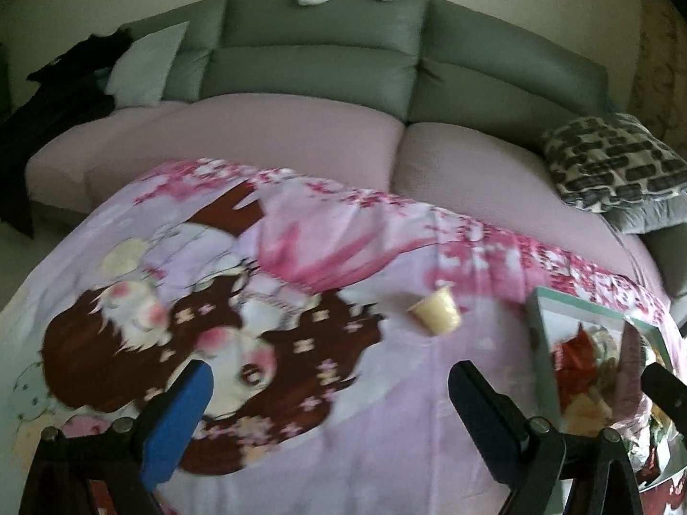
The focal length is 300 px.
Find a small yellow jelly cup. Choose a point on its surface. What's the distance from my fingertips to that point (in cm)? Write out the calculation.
Where the fingertips would meet: pixel (328, 357), depth ~ 13.1 cm
Small yellow jelly cup: pixel (436, 312), depth ~ 23.3 cm
Ahead = object depth - fingertip depth = 23.3 - 13.1 = 10.2 cm
Right of the fingertips ~ 9.0 cm
Down from the fingertips ~ -0.8 cm
Total distance = sqrt(ahead**2 + right**2 + down**2) = sqrt(10.2**2 + 9.0**2 + (-0.8)**2) = 13.6 cm
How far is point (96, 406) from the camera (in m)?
0.16
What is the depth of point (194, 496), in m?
0.14
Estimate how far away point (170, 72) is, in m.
0.83
